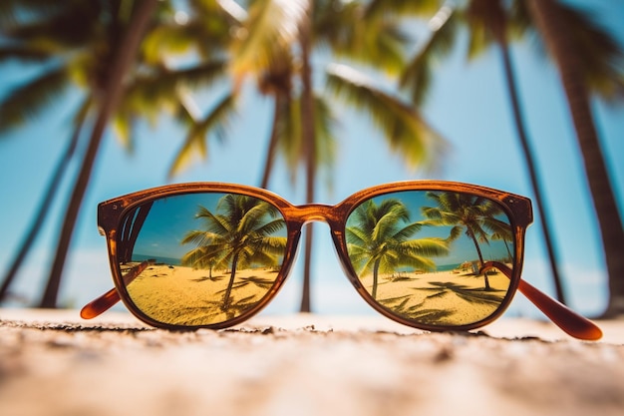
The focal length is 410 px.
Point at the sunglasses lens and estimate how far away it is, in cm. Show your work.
Position in the image: (200, 256)
Opposite edges: (119, 266), (284, 244)
Size in the image = √((284 - 119)² + (266 - 244)²) = 166 px
Actual size ≈ 5.5 cm
Depth = focal length · actual size / size in the image = 410 · 5.5 / 166 = 13.6 cm
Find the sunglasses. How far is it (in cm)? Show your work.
Position in the image: (368, 232)
Opposite edges: (109, 248), (599, 332)
Size in the image = √((599 - 109)² + (332 - 248)²) = 497 px
Actual size ≈ 16.6 cm
Depth = focal length · actual size / size in the image = 410 · 16.6 / 497 = 13.7 cm
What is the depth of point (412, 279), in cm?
13.8
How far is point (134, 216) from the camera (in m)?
0.134
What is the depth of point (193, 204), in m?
0.139
